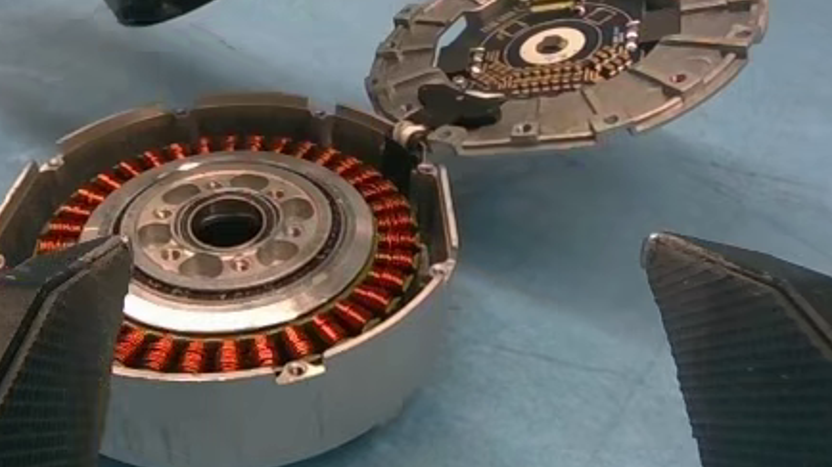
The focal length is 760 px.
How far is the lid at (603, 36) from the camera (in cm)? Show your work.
Actual span ≈ 9.4 cm
Opposite edges: (366, 83), (765, 5)
Apparent span = sqrt((765 - 366)^2 + (83 - 5)^2) = 407 px
Depth = focal length * actual span / apparent span = 760 * 9.4 / 407 = 17.6 cm
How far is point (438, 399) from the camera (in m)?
0.157
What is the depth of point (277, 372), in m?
0.129
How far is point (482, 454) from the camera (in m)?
0.145
